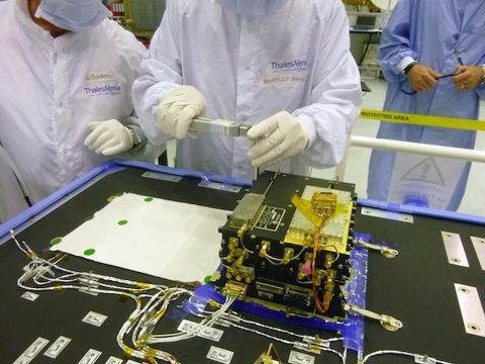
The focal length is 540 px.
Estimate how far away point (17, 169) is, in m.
1.423
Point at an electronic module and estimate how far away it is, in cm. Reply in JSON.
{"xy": [290, 246], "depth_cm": 92.0}
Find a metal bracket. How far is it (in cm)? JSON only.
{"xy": [374, 315], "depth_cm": 94.2}
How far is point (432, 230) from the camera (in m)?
1.164
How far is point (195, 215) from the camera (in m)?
1.207
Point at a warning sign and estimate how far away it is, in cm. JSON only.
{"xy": [424, 180], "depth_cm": 199.4}
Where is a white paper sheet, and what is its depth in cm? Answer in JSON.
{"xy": [152, 238], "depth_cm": 113.2}
